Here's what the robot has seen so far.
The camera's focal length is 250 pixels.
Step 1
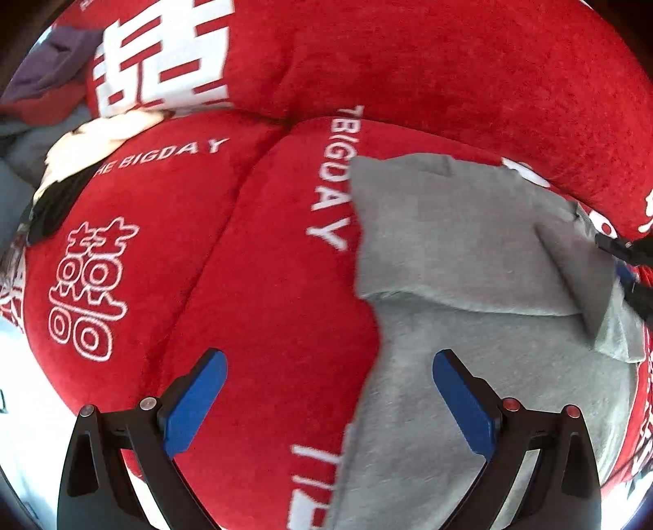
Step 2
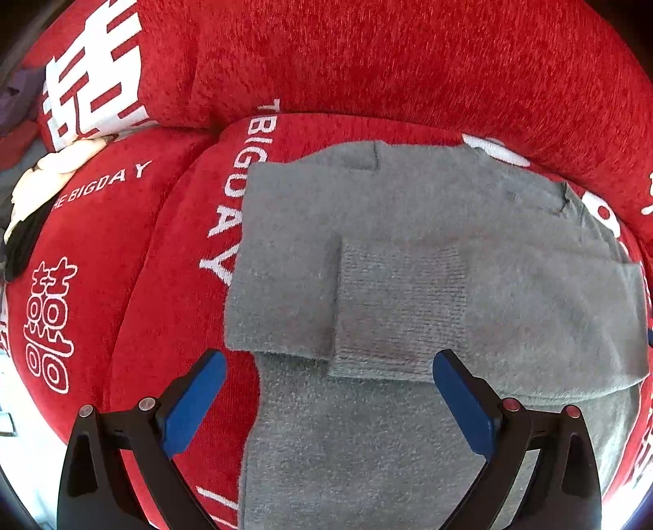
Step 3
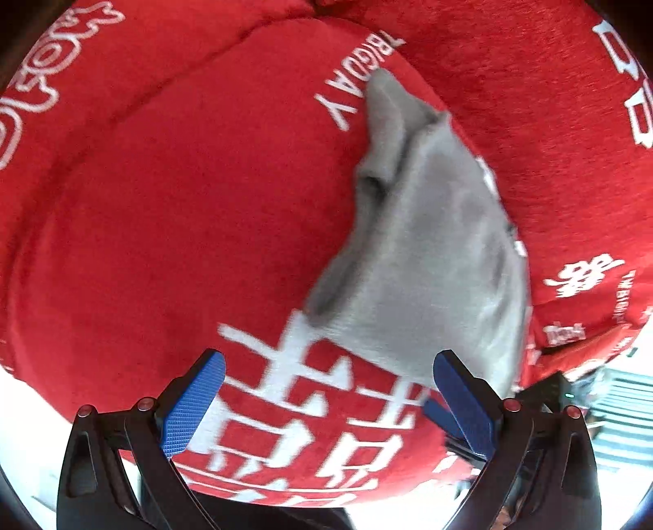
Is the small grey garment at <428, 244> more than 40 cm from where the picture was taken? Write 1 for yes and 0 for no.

0

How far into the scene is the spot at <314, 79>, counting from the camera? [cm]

around 15.9 cm

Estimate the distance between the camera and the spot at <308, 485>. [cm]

around 16.2 cm

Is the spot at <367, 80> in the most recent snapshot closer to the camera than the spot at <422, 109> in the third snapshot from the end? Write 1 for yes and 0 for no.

1

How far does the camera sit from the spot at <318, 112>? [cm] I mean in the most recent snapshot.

around 15.7 cm

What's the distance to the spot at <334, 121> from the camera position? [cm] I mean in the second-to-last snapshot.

around 22.2 cm

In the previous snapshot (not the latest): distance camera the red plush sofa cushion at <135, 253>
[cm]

around 21.4 cm

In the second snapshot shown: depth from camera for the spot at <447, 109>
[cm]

around 18.0 cm

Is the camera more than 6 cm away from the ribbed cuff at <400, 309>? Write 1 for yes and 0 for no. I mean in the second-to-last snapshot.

1

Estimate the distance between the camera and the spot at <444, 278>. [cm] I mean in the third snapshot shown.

around 19.4 cm

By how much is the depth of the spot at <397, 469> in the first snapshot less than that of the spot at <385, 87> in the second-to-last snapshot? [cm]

4.5 cm

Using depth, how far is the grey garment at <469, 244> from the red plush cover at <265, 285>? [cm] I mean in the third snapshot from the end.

around 17.4 cm

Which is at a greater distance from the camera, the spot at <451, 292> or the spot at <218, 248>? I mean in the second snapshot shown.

the spot at <218, 248>

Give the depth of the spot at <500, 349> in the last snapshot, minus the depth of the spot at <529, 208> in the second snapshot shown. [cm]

10.4 cm

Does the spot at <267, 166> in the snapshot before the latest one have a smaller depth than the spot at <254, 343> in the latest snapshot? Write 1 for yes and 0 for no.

0

